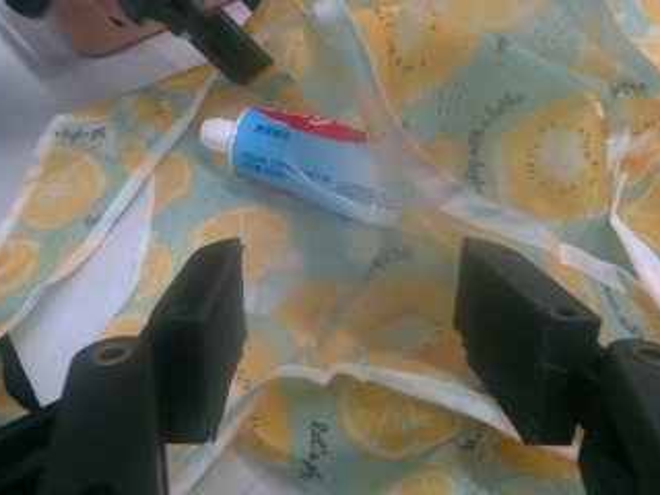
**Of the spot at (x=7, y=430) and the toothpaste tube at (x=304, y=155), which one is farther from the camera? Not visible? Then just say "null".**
The toothpaste tube at (x=304, y=155)

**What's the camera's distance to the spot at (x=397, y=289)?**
About 0.183 meters

